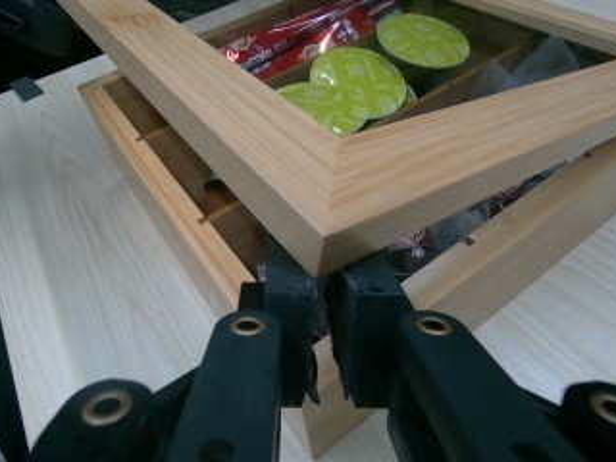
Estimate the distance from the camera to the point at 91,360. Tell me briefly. The camera is 206 mm from the point at 91,360.
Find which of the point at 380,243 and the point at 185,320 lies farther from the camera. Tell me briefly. The point at 185,320 is deeper.
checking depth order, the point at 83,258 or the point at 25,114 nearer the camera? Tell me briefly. The point at 83,258 is closer to the camera.
